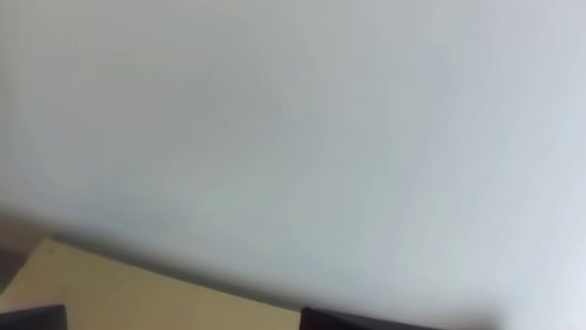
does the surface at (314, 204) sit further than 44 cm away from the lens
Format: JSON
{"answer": true}
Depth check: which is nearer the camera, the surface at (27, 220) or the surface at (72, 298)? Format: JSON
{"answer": "surface at (72, 298)"}
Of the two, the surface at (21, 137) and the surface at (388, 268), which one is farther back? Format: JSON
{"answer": "surface at (388, 268)"}
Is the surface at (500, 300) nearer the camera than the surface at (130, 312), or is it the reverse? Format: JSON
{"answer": "surface at (130, 312)"}
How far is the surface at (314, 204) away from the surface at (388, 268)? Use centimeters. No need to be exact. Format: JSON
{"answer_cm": 21}
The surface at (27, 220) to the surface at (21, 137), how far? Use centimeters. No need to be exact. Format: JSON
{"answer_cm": 18}
